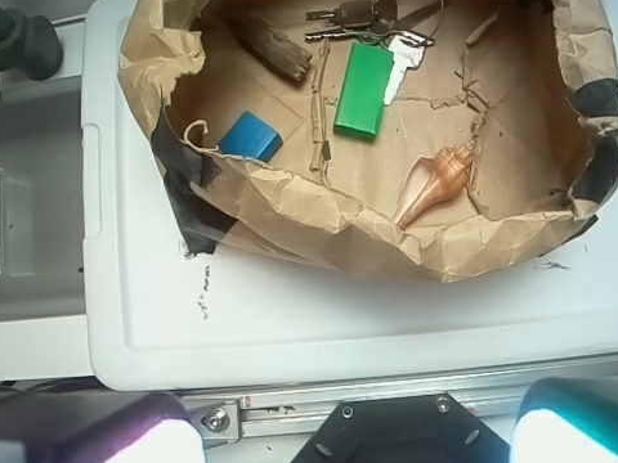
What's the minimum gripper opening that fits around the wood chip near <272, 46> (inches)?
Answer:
My estimate is 1 inch.
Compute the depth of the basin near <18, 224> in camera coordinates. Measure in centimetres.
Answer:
Estimated at 30 centimetres.
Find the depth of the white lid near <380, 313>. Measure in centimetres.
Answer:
29 centimetres.
